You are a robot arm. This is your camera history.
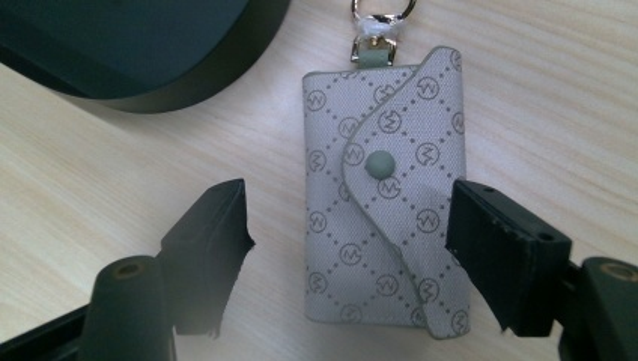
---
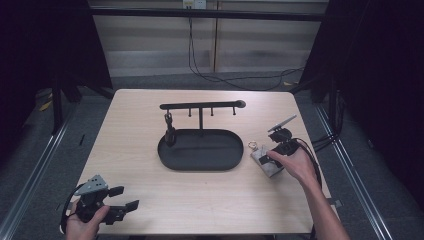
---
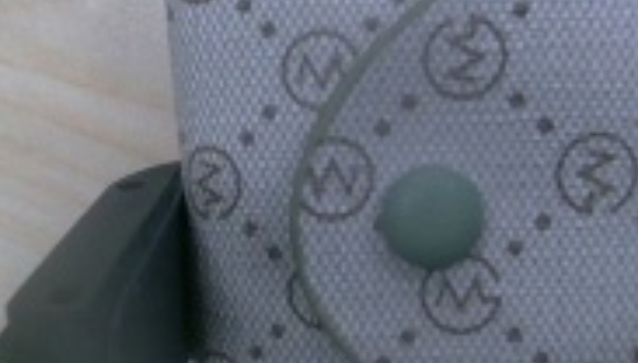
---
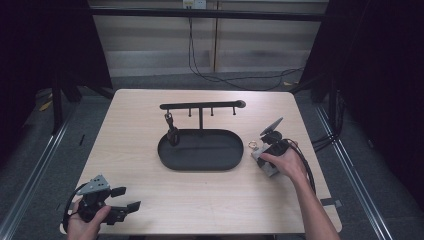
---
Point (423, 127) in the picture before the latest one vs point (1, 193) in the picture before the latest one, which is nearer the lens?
point (423, 127) in the picture before the latest one
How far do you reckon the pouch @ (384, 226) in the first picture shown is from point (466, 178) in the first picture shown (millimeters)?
37 mm
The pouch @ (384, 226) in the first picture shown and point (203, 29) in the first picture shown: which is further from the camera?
point (203, 29) in the first picture shown
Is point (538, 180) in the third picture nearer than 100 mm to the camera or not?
yes
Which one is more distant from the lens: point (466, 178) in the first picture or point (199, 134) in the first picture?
point (199, 134) in the first picture
